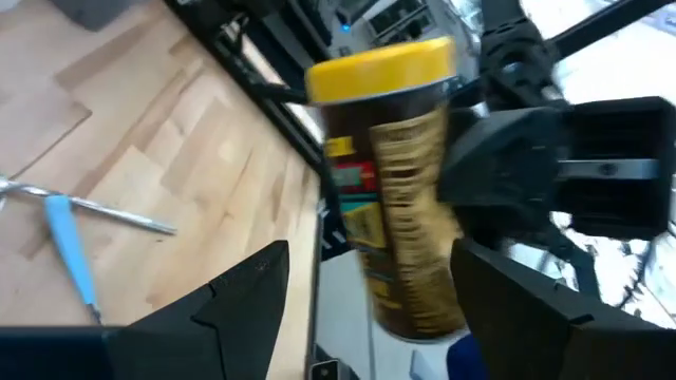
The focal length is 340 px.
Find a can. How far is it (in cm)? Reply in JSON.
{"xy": [376, 89], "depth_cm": 10.6}
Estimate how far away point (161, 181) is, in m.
0.37
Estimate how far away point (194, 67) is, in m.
0.52
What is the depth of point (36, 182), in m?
0.27
